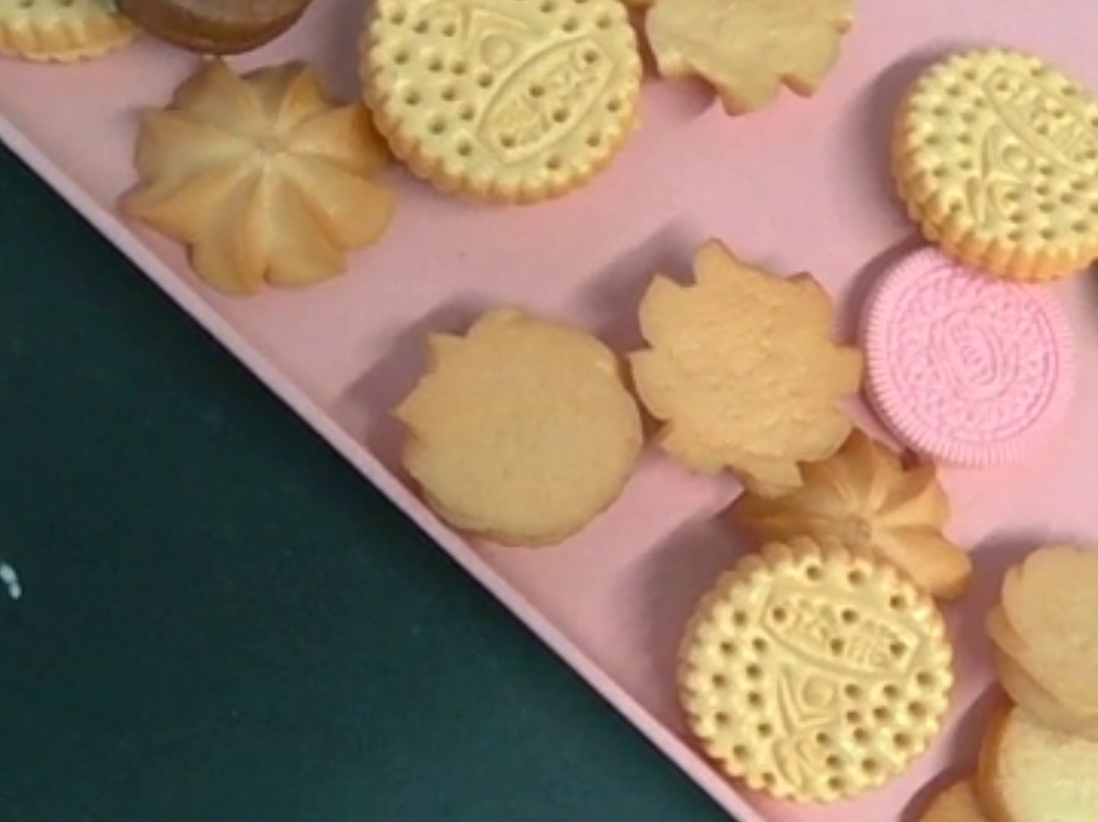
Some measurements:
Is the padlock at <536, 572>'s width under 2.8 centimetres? Not visible
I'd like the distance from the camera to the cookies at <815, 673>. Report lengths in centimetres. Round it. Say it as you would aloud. Twenty-three centimetres
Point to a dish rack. Not in this picture
